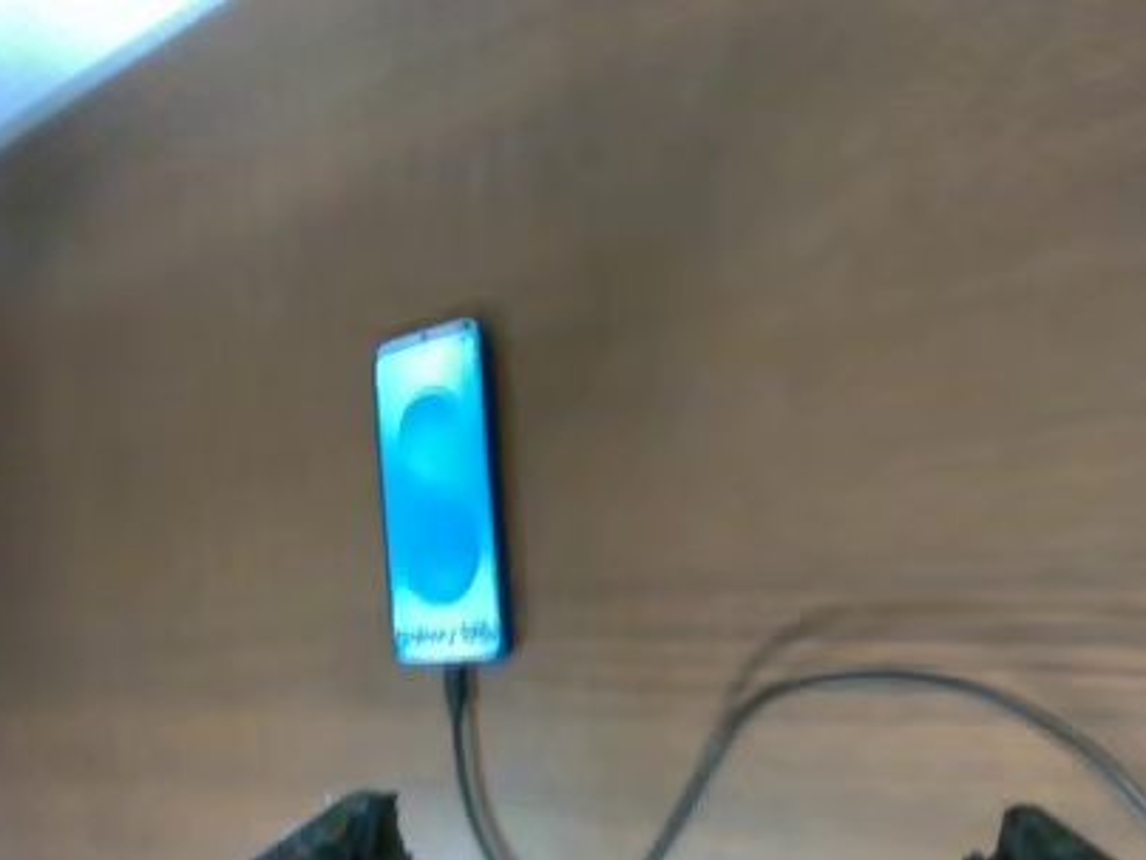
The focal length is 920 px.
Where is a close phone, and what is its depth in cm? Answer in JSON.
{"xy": [435, 401], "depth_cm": 44.7}
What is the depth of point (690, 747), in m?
0.382
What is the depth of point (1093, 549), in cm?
30.6
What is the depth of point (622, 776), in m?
0.397
